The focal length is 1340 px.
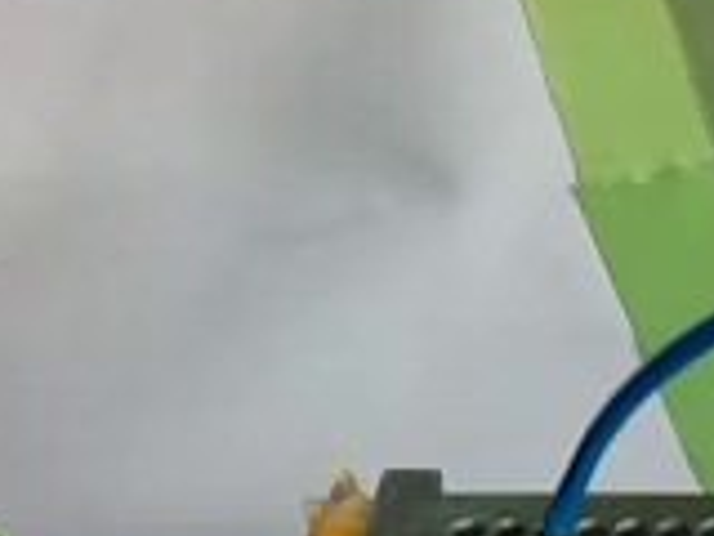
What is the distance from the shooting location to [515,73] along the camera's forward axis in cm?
25.3

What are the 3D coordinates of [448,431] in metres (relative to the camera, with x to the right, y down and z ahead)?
(0.022, 0.041, 0.334)

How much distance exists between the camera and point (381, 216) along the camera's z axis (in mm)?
292

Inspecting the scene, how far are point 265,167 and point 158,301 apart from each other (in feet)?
0.212

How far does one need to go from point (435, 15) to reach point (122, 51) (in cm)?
7.5

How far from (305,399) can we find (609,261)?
0.335ft

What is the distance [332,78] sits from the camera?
10.72 inches

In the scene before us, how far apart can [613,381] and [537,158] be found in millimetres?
65

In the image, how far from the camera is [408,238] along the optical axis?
294 mm

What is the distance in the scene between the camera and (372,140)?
27.9 cm

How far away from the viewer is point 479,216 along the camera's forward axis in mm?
280

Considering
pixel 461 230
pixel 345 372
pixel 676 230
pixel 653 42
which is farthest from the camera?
pixel 345 372

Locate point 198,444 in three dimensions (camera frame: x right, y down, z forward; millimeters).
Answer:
(-43, 49, 380)

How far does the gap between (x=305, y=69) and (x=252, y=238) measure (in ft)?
0.178

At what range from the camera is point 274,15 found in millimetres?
268

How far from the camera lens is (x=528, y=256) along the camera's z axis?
283mm

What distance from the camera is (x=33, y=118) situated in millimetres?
321

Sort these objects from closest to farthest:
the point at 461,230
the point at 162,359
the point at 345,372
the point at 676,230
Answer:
the point at 676,230 < the point at 461,230 < the point at 345,372 < the point at 162,359

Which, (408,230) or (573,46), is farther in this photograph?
(408,230)

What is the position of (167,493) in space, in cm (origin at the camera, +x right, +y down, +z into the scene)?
(-5.5, 6.6, 40.3)

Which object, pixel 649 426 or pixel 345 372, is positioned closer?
pixel 649 426

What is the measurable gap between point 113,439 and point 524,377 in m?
0.139

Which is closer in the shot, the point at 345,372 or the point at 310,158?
the point at 310,158
